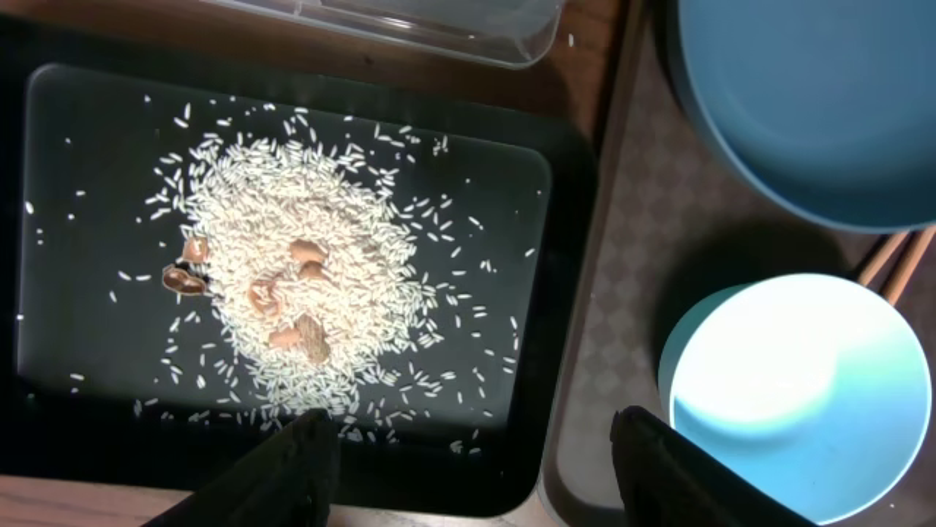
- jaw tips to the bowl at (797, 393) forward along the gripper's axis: 13cm.
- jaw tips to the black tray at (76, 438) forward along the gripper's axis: 9cm.
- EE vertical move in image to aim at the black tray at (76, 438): Down.
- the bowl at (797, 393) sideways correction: 18cm right.
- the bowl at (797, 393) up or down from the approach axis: Down.
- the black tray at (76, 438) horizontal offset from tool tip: 19cm left.
